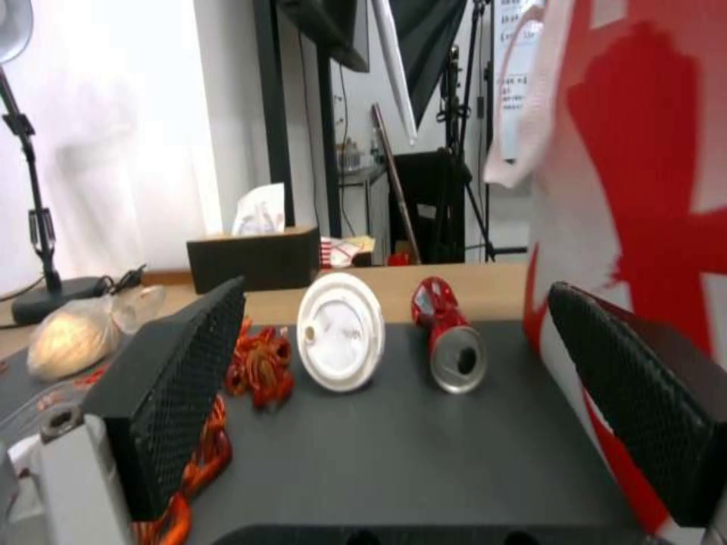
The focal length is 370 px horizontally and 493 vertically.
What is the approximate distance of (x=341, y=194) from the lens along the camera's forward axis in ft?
5.726

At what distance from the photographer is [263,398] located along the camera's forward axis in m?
0.360

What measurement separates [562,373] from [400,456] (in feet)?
0.470

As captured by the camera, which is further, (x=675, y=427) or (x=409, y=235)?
(x=409, y=235)

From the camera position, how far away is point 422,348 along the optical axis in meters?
0.438

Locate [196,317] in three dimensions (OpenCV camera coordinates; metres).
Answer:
(-0.042, 0.008, 0.090)

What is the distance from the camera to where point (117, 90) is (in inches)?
29.32

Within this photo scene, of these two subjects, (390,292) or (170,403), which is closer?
(170,403)

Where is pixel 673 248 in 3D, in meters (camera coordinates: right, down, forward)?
(0.147, -0.009, 0.173)

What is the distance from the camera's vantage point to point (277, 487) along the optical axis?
0.904ft

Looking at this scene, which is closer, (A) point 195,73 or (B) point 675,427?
(B) point 675,427

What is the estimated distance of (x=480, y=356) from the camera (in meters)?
0.350

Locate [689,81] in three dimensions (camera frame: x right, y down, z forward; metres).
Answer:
(0.142, -0.064, 0.160)

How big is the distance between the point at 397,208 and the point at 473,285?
2146 mm

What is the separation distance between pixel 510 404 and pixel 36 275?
1.078 meters

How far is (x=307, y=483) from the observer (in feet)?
0.909

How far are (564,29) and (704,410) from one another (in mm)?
173

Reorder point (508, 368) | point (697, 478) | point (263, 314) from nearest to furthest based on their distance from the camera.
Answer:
1. point (697, 478)
2. point (508, 368)
3. point (263, 314)

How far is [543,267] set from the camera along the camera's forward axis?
325mm

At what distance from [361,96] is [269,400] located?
2483mm

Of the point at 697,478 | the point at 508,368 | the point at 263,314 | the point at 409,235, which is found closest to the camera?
the point at 697,478

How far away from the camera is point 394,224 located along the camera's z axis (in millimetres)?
2736

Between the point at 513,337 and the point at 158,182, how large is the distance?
69.1cm
